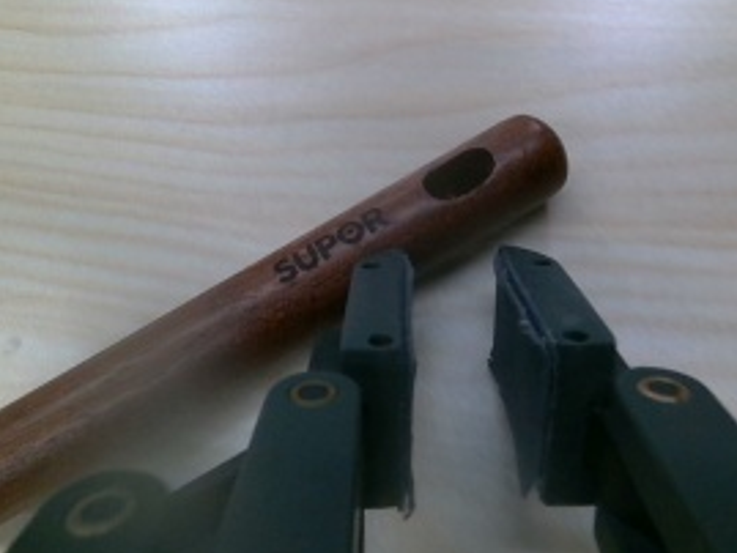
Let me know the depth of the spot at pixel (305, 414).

6.5 centimeters.

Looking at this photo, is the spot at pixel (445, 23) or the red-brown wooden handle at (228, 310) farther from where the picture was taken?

The spot at pixel (445, 23).

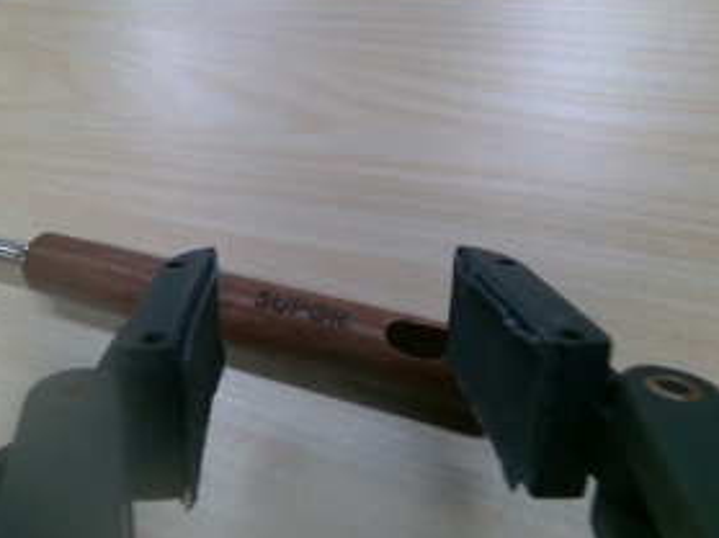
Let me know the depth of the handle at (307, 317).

12.7 centimeters.

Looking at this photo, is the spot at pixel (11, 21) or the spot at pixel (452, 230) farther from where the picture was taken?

The spot at pixel (11, 21).

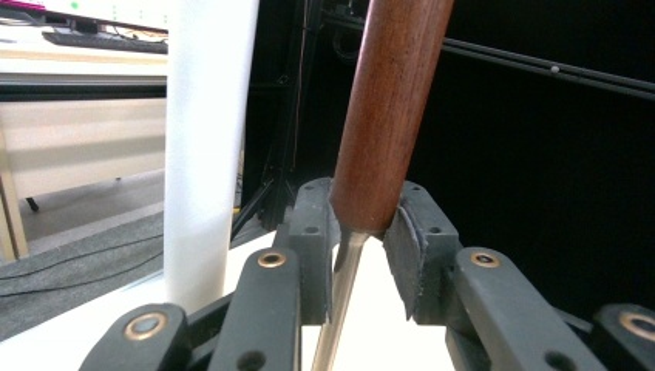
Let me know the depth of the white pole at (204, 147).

8.0 centimeters.

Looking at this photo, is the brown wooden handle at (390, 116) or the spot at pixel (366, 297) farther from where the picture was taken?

The spot at pixel (366, 297).

